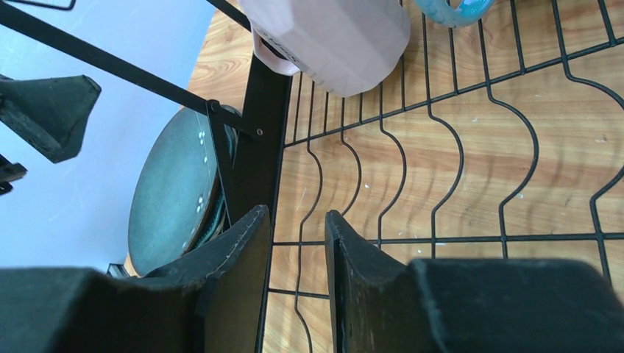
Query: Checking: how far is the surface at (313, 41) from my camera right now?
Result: About 7.9 in
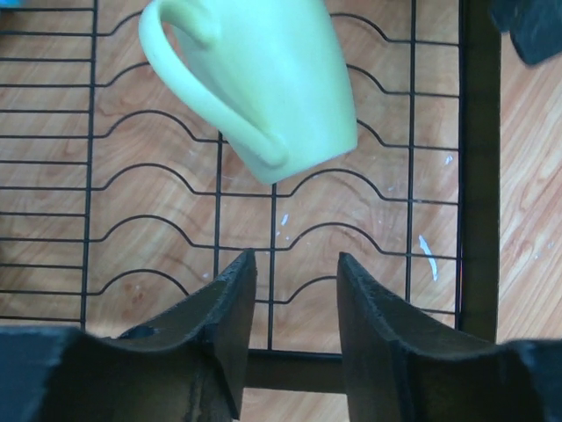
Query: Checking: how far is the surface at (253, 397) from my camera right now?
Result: About 10.7 in
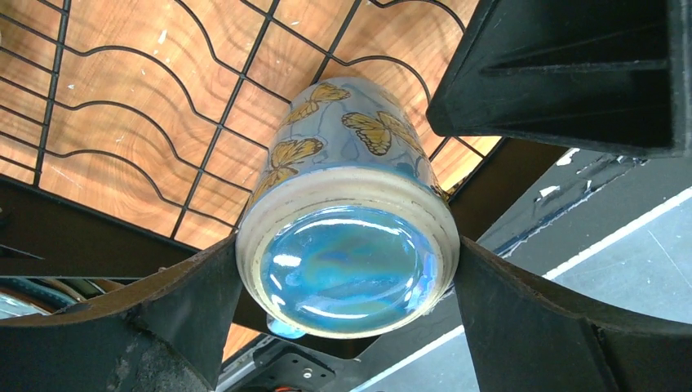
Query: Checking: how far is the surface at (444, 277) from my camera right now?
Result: About 5.1 in
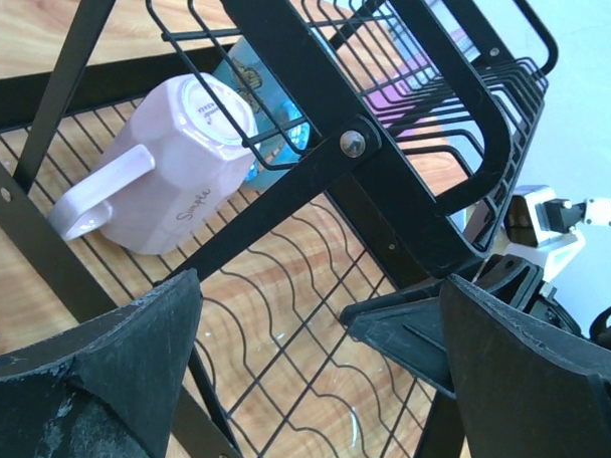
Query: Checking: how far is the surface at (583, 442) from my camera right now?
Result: About 2.6 in
